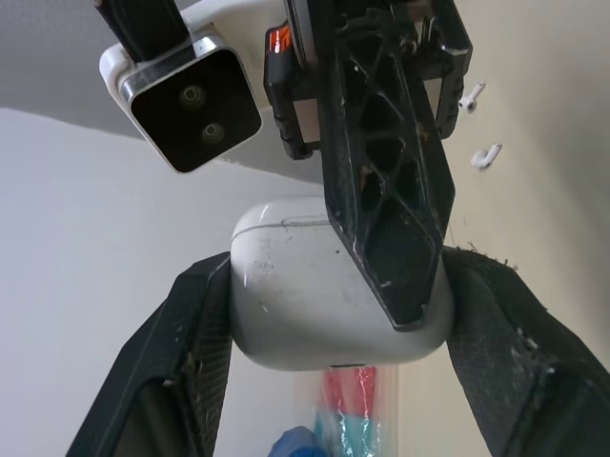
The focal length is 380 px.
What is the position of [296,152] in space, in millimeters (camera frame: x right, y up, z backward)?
(-3, 27, -131)

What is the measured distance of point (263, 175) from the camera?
91.5cm

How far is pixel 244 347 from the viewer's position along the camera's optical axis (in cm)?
8.3

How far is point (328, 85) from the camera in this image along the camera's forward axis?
85 mm

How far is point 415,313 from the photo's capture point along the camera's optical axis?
7.0 cm

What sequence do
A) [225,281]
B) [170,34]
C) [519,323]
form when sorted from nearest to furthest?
[519,323]
[225,281]
[170,34]

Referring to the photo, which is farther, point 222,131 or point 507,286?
point 222,131

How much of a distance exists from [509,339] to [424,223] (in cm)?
2.5

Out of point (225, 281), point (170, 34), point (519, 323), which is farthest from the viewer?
point (170, 34)

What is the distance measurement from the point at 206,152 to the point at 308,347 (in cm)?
9.0

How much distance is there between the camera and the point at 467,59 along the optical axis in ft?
0.323

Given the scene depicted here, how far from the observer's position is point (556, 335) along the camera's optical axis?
2.49 inches

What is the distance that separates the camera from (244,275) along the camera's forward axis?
8.5cm

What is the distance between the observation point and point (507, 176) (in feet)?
0.954

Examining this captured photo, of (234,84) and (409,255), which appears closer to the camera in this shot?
(409,255)

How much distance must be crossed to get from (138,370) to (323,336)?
3.8cm

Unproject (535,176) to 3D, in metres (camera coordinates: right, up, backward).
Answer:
(0.162, 0.037, -0.259)

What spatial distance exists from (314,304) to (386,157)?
0.035m

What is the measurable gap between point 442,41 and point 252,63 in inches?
2.61

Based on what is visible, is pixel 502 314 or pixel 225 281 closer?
pixel 502 314

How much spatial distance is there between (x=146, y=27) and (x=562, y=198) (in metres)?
0.245

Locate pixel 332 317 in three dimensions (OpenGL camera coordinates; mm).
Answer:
(6, -19, -81)

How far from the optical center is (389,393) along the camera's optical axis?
396mm
